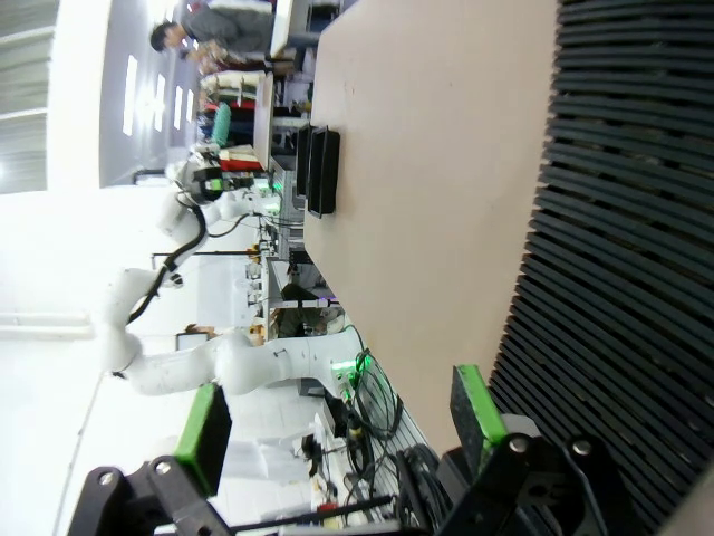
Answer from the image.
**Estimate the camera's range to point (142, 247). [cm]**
382.7 centimeters

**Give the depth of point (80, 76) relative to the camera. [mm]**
2997 millimeters

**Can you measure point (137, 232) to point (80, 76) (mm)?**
1784 millimeters

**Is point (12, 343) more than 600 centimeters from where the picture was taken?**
no

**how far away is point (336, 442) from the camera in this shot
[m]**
1.205 meters

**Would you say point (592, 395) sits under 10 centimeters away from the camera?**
no

